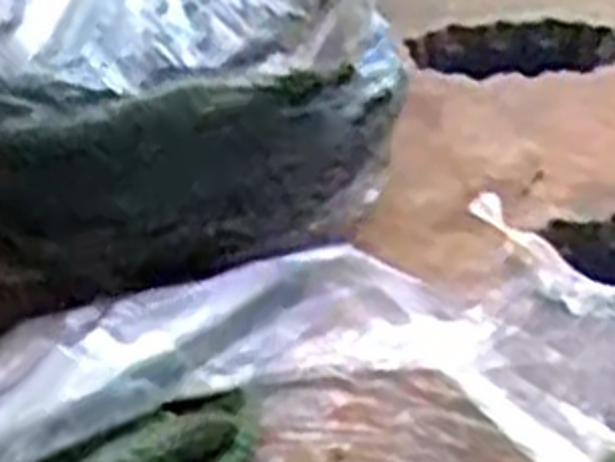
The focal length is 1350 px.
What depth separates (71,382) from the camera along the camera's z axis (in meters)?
0.81

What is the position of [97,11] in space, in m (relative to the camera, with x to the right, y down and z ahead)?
(-0.157, -0.165, 1.044)

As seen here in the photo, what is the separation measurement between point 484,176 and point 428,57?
330 millimetres

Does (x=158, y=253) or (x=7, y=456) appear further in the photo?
(x=158, y=253)

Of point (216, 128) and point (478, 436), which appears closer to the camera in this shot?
point (478, 436)

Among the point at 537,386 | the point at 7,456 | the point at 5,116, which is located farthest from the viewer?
the point at 5,116

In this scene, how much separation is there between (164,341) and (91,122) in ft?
0.66

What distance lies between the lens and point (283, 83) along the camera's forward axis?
1.04m

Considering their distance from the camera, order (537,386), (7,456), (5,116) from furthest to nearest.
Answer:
(5,116), (537,386), (7,456)

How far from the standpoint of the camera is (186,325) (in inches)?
35.84

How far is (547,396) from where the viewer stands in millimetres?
901

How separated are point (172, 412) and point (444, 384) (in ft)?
0.66

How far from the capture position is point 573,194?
3.989 feet

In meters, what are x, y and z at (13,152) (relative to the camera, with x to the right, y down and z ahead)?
(-0.213, -0.056, 1.001)

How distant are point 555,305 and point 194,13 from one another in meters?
0.36

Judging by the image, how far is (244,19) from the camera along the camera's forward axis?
40.71 inches

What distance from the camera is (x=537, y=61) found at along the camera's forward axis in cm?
146.3

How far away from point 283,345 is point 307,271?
69 mm

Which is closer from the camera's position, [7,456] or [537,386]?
[7,456]

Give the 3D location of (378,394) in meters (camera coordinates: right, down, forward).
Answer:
(0.051, 0.117, 0.960)

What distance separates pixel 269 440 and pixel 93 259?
21.9cm

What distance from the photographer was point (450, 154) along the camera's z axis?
1247mm

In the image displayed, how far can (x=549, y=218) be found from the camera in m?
1.17
